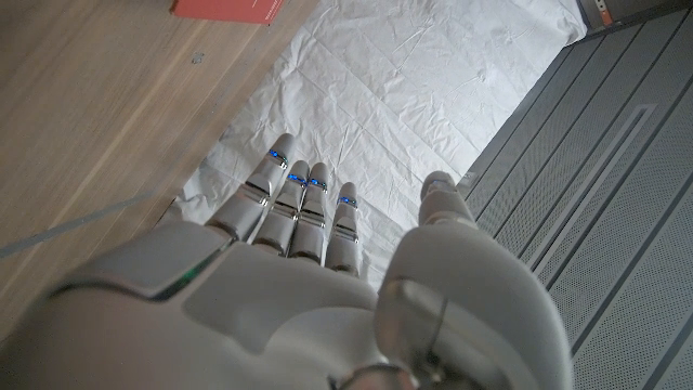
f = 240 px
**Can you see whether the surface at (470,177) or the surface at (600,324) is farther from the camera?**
surface at (470,177)

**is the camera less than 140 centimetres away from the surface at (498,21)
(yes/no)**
yes

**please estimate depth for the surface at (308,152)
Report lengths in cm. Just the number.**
85.5

